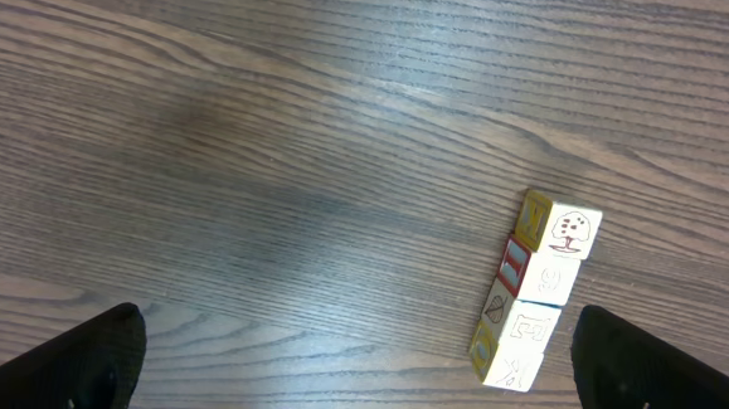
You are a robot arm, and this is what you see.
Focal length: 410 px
Projected onto the approach axis, the distance from the fingertips to the white block at pixel 520,321 comes to 11 cm.
The lateral move that lines the hand up with the white block at pixel 520,321 is 10 cm right.
